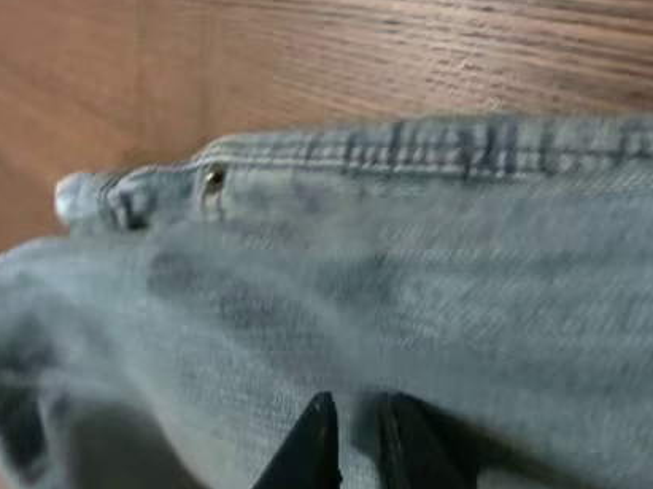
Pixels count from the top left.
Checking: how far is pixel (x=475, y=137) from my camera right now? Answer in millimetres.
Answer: Approx. 121 millimetres
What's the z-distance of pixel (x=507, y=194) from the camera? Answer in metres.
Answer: Approx. 0.117 metres
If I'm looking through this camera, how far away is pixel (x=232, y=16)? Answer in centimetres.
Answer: Approx. 14.7 centimetres
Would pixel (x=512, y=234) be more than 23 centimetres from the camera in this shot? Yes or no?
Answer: No
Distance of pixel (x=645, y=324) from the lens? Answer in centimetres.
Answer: Approx. 9.8 centimetres
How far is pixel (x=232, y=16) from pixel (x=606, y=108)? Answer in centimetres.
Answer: Approx. 10.5 centimetres
